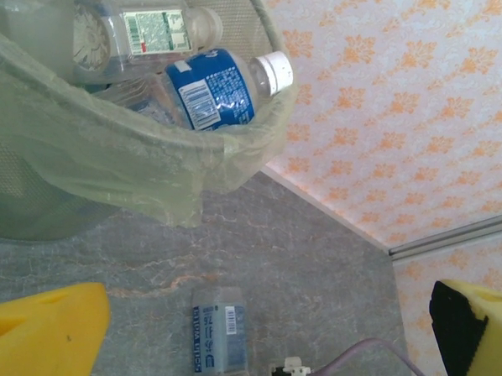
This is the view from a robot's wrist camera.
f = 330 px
Is the separation between the bin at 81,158 and the tool tip below 6.7cm? -> No.
Check the wrist cam and decide if the hand goes up or down to aim at the blue-capped bottle at 219,312. -> down
Left of the end effector or right of it, where's the blue-capped bottle at 219,312? -> left
